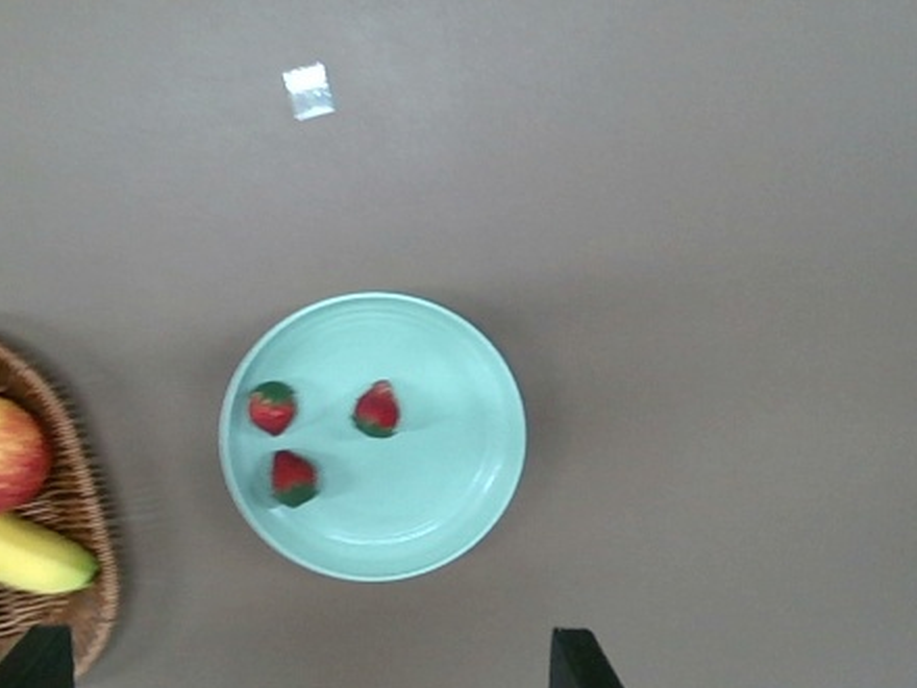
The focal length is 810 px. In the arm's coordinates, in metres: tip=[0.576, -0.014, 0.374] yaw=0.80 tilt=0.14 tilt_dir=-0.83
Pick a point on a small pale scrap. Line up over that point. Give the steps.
Small pale scrap: pixel (307, 90)
Spot straight below the gripper: (353, 309)
Offset right in the image ≈ -0.026 m
Offset up in the image ≈ 0.137 m
Image right, in the arm's axes = (cos(yaw), sin(yaw)) = (cos(0.80), sin(0.80)) = (0.697, 0.717)
Image up, in the arm's axes = (-sin(yaw), cos(yaw)) = (-0.717, 0.697)
Move = offset right * image right + offset up * image up = -0.026 * (0.697, 0.717) + 0.137 * (-0.717, 0.697) = (-0.116, 0.077) m
New position = tip + move = (0.576, -0.014) + (-0.116, 0.077) = (0.460, 0.063) m
Length of the move = sqrt((-0.116)^2 + 0.077^2) = 0.139 m
Already lined up (within 0.02 m)? 0.139 >= 0.02, so no
